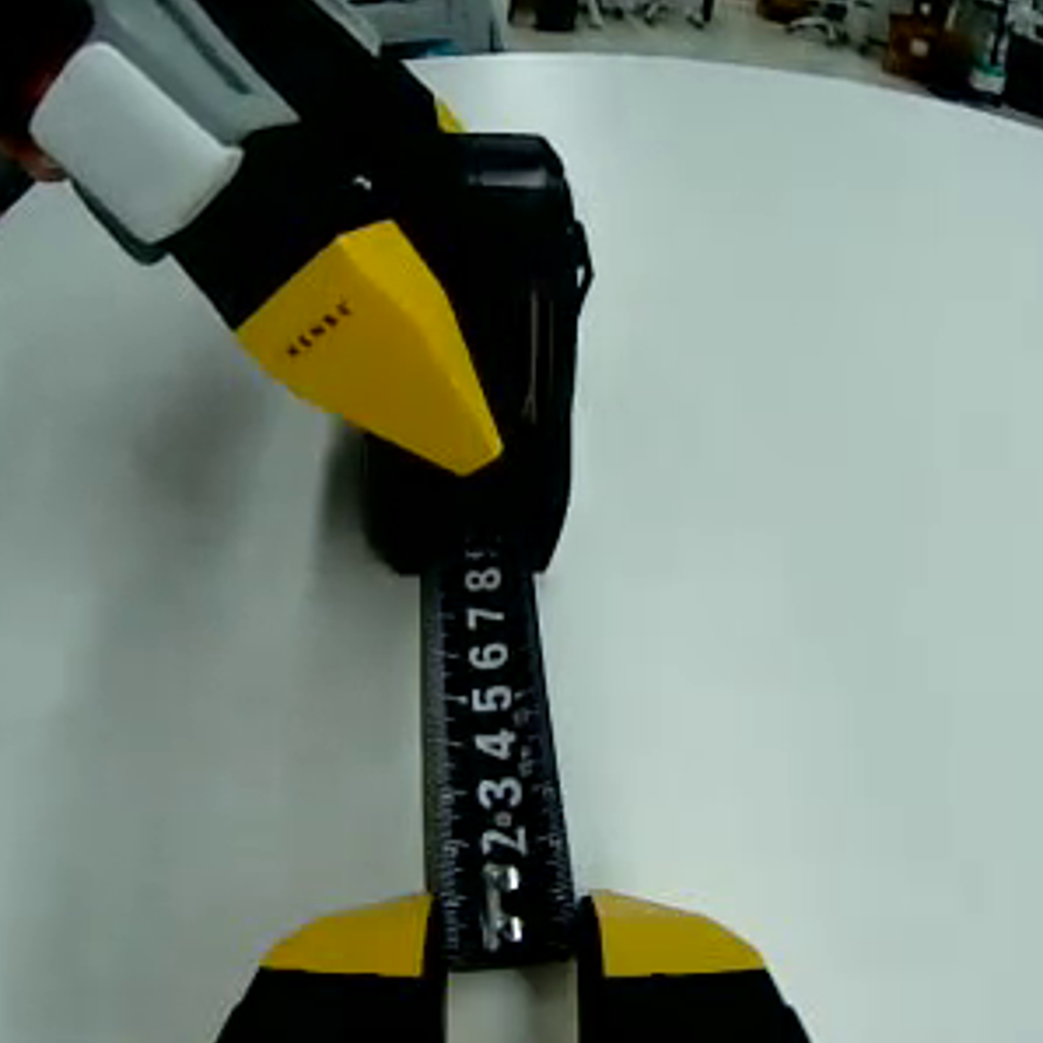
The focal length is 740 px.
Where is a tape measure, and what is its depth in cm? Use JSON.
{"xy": [498, 859], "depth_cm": 11.6}
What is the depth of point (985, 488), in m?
0.195
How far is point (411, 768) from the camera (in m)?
0.144
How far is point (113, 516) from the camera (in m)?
0.186
